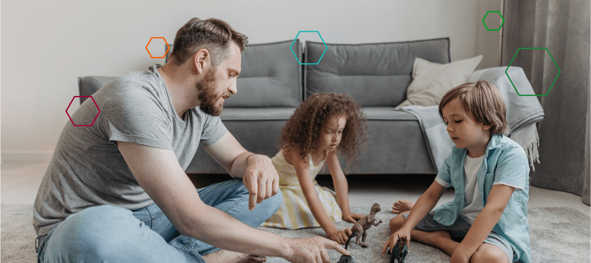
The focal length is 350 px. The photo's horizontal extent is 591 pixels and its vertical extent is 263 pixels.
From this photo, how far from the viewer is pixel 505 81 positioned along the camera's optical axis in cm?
158

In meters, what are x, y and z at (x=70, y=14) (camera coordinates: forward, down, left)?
(2.53, -0.84, 1.62)

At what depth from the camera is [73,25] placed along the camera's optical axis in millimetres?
2541

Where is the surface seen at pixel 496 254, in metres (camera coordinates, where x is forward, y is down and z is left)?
(0.88, 0.31, -0.50)

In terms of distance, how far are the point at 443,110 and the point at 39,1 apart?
2841 millimetres

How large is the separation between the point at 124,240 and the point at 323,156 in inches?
34.5

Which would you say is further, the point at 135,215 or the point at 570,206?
the point at 570,206

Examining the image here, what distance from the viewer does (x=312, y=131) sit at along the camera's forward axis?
4.29 feet

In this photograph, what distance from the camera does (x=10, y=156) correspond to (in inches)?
104

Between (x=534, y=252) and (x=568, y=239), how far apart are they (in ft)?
0.63

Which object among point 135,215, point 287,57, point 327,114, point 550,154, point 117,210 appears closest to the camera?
point 117,210

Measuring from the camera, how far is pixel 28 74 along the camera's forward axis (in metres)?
2.58

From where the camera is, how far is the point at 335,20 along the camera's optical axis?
98.7 inches

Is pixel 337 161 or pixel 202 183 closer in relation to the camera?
pixel 337 161

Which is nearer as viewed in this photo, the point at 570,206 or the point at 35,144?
the point at 570,206

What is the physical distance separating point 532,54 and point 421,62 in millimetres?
574

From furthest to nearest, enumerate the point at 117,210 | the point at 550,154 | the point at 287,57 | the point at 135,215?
the point at 287,57, the point at 550,154, the point at 135,215, the point at 117,210

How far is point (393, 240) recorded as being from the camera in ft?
3.29

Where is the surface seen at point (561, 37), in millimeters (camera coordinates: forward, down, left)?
(1655, -443, -1250)

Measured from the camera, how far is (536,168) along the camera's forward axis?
1822 millimetres

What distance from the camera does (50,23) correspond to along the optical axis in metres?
2.53

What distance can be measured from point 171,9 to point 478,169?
7.50ft

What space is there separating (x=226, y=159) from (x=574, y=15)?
5.43ft
